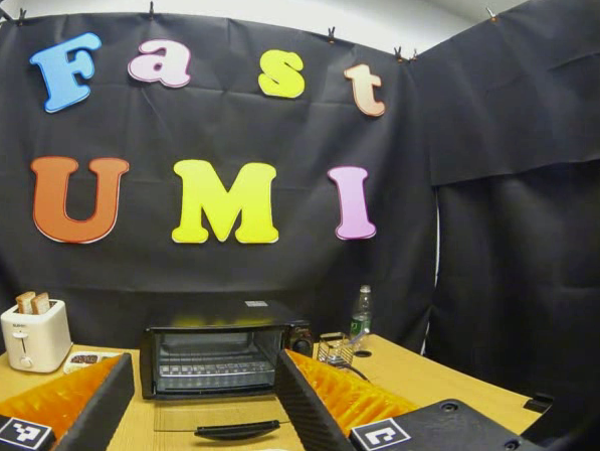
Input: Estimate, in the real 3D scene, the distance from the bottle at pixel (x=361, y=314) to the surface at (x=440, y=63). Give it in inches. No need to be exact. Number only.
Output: 52
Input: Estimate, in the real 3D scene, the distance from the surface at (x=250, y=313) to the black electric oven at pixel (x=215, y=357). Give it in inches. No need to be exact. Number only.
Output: 6
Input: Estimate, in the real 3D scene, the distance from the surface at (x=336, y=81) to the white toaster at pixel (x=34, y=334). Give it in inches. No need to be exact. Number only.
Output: 58
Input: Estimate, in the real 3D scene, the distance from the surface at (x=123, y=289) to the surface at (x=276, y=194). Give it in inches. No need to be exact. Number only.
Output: 25
